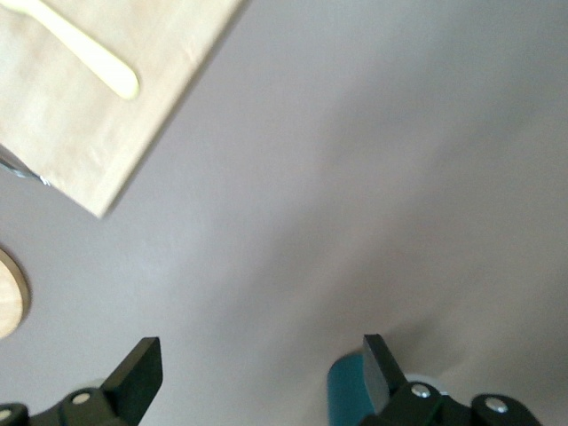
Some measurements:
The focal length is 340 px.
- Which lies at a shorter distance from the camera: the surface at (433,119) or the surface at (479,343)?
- the surface at (433,119)
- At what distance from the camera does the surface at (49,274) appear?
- 38 centimeters
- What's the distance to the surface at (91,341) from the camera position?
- 41 centimeters
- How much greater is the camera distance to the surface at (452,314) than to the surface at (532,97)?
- 7 centimeters
